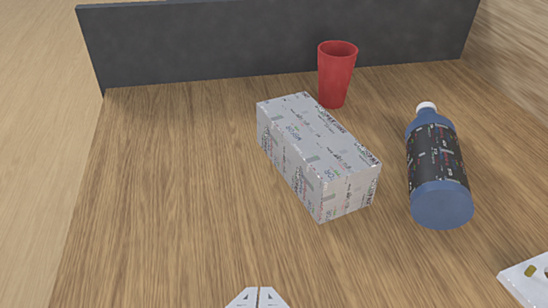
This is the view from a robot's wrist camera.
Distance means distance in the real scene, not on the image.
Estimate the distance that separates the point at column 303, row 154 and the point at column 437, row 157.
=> 6.4 inches
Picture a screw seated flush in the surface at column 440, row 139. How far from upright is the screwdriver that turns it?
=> 1°
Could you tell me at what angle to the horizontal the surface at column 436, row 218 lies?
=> 90°
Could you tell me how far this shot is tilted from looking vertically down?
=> 50°
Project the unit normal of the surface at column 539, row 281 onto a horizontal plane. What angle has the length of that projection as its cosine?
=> 90°
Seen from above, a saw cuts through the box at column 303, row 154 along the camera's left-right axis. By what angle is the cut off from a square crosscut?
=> 27°
